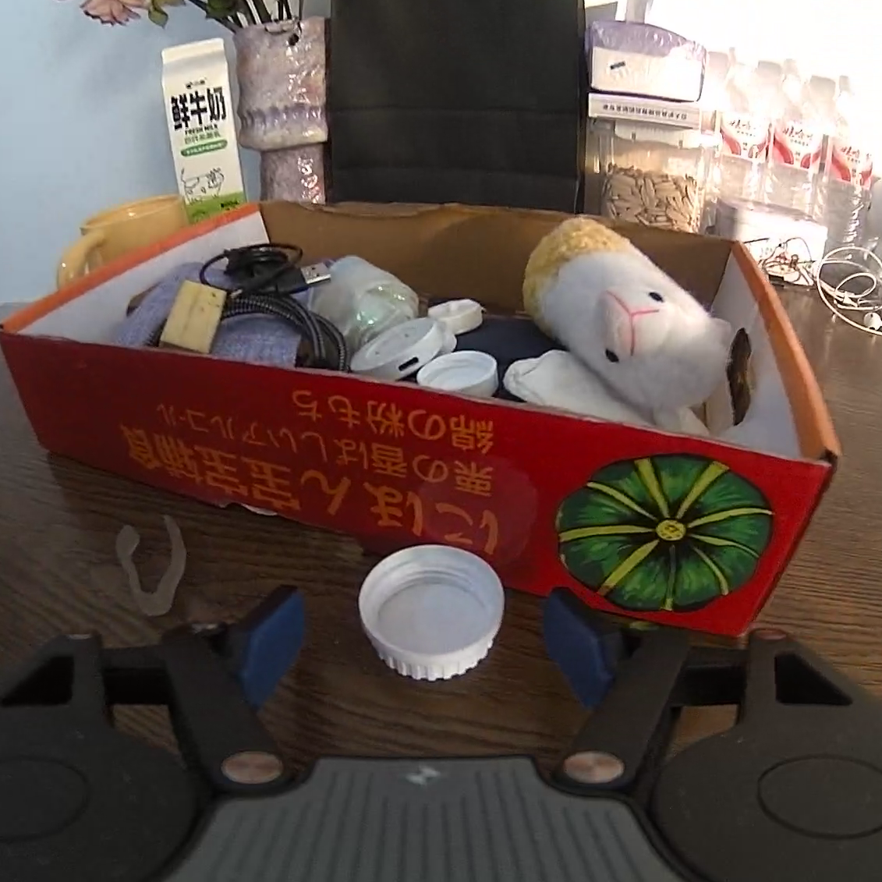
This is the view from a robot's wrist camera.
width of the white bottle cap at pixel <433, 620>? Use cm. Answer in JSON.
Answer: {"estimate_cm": 3.9}
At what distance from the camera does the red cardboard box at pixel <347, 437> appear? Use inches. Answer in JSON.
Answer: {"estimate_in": 6.4}
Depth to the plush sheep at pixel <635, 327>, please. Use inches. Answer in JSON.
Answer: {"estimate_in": 7.3}
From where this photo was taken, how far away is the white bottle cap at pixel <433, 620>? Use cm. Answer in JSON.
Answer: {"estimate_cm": 15.5}
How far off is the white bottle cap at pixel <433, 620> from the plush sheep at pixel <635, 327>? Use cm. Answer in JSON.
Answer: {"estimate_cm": 11.8}
